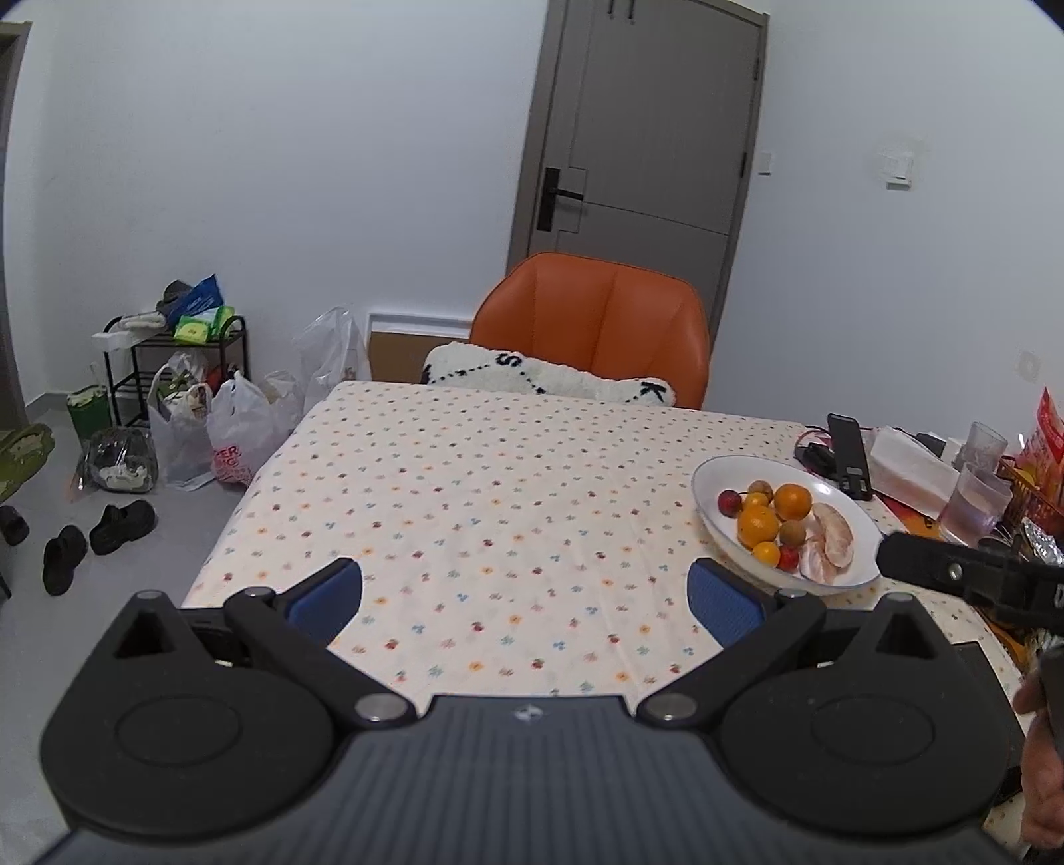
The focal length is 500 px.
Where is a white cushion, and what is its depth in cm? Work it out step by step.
Location: (546, 380)
Opposite edges: (424, 362), (669, 384)
Size in pixels = sqrt((669 - 424)^2 + (384 - 362)^2) = 246 px
Actual size: about 46.5 cm
Depth = focal length * actual size / size in pixels = 500 * 46.5 / 246 = 94.5 cm
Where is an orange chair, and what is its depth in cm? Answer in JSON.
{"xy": [599, 320], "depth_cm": 98.4}
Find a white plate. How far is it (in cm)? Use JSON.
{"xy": [709, 476], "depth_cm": 46.0}
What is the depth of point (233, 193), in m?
1.448
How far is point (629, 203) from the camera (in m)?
1.653
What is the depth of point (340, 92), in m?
1.343
